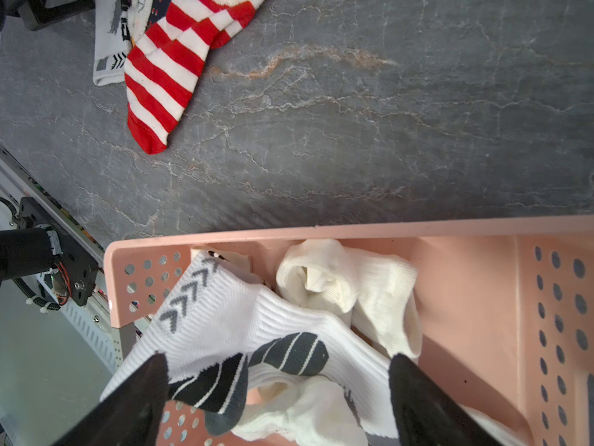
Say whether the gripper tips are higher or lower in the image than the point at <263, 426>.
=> higher
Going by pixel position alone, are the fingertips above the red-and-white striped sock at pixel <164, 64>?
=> no
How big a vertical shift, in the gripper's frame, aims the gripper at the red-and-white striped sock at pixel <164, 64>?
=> 10.4 cm up
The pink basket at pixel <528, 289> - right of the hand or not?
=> yes
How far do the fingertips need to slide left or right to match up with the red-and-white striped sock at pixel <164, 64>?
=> 10.5 cm to the left
